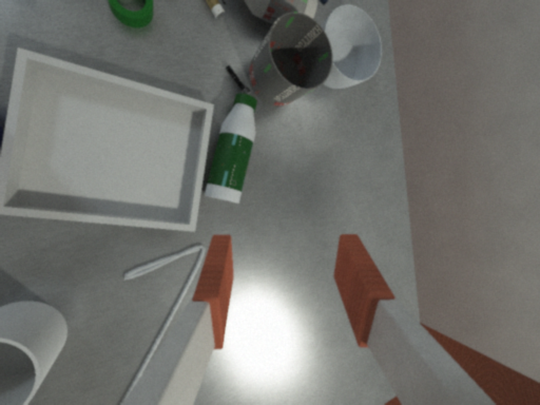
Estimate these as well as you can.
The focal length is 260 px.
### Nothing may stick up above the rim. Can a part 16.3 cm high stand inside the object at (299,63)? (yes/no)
no

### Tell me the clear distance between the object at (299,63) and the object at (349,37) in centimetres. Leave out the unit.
2.0

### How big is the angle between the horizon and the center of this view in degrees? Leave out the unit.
66

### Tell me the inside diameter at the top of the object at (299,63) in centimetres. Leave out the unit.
8.6

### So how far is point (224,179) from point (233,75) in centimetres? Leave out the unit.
15.0

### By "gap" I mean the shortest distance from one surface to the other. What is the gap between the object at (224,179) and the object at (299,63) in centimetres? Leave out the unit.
1.8

